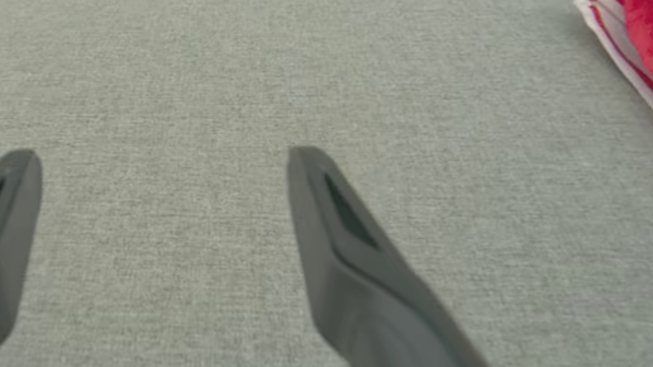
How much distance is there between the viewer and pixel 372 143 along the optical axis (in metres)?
0.246

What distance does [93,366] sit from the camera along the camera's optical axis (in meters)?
0.169

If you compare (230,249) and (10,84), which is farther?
(10,84)

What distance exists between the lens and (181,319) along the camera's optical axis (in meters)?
0.183

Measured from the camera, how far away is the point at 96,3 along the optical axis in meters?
0.320

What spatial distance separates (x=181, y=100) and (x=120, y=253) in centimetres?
8.2

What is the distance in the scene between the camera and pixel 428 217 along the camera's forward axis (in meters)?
0.223

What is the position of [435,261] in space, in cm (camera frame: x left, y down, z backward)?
(-3.2, 2.3, -21.1)

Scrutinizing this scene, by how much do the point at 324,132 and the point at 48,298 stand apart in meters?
0.119

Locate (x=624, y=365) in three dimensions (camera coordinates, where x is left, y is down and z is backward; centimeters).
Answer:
(-7.4, 4.6, -19.4)

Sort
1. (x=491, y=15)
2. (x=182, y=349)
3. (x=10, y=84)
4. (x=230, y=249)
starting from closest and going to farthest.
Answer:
(x=182, y=349), (x=230, y=249), (x=10, y=84), (x=491, y=15)

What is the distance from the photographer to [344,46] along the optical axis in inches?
11.63

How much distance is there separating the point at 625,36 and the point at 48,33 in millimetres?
256

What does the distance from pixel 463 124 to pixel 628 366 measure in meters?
0.098

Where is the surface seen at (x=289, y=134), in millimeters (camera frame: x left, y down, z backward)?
(13, -18, -245)

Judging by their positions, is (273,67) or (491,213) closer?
(491,213)

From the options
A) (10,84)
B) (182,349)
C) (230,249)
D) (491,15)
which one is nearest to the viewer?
(182,349)

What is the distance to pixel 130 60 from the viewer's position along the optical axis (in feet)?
0.902

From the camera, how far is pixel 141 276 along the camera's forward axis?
0.191 m

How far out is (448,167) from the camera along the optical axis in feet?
0.791

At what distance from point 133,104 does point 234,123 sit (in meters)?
0.044

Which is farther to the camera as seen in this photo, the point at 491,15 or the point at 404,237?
the point at 491,15

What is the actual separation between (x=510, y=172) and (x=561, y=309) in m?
0.055
